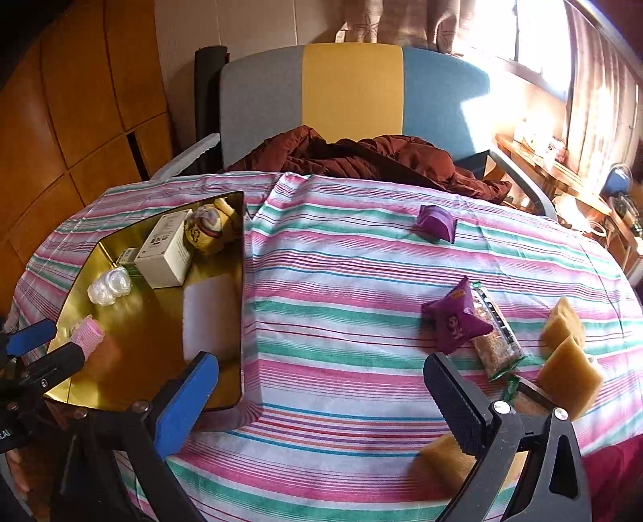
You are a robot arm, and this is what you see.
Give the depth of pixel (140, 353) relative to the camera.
20.7 cm.
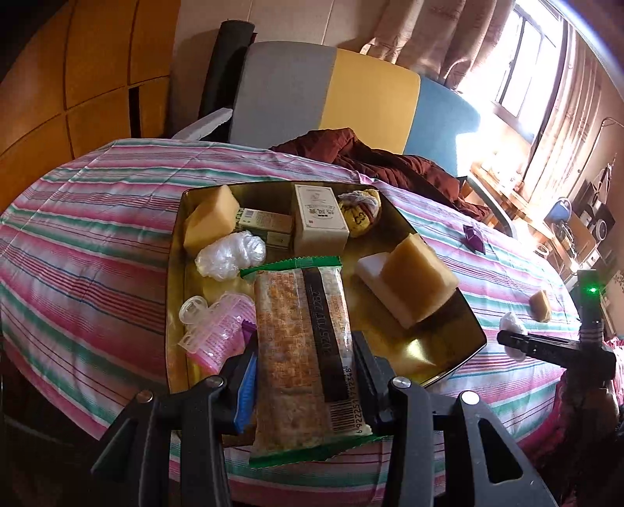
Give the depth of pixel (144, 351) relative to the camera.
17.2 cm.
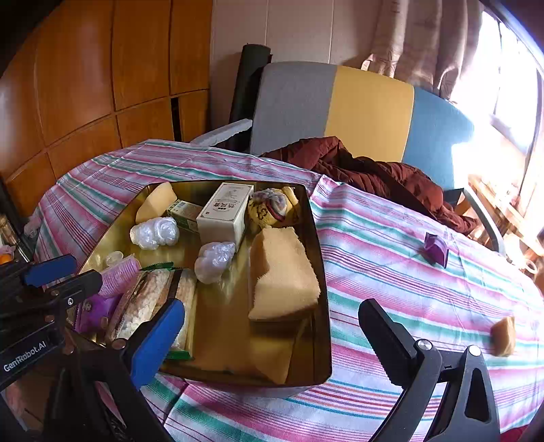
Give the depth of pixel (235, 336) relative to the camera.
19.3 cm.
